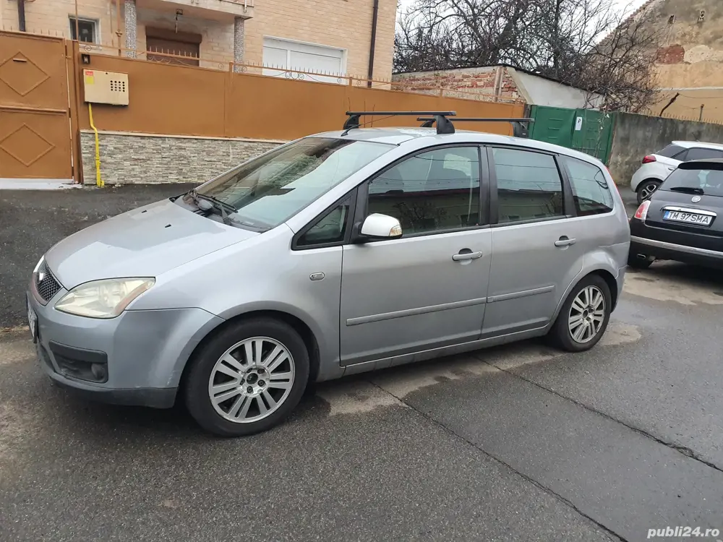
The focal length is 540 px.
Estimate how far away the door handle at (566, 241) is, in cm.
369.6
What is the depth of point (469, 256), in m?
3.20
